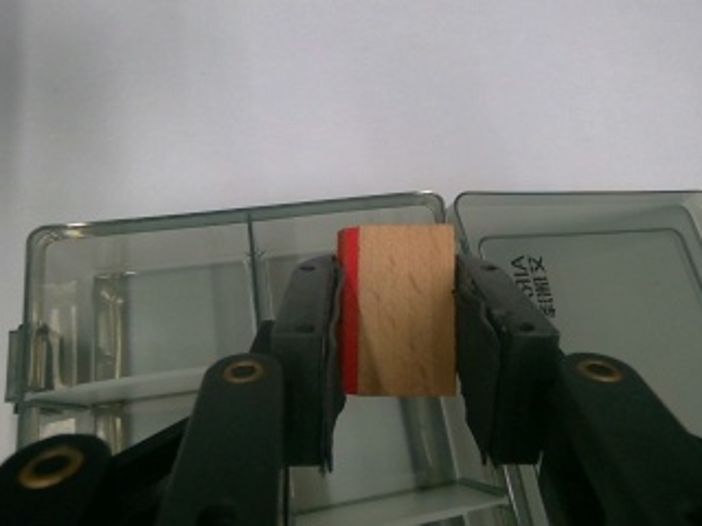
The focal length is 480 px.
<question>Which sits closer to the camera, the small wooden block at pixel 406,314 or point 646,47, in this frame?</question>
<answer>small wooden block at pixel 406,314</answer>
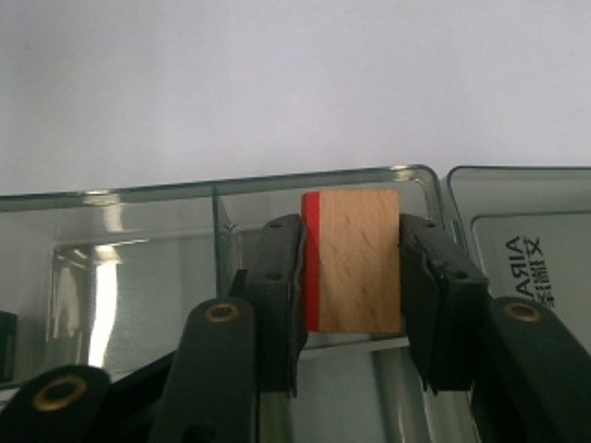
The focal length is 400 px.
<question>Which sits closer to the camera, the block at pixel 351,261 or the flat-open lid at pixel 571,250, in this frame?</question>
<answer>block</answer>
